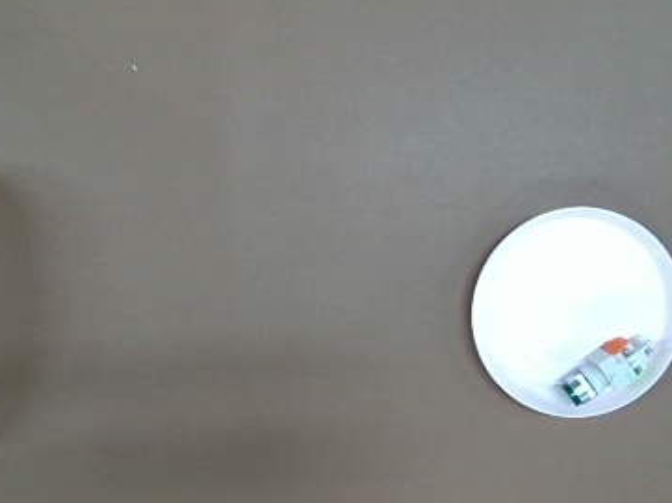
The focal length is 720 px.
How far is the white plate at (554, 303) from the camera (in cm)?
62.3
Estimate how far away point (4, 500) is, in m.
0.68
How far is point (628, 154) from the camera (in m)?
0.62
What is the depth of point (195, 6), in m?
0.62
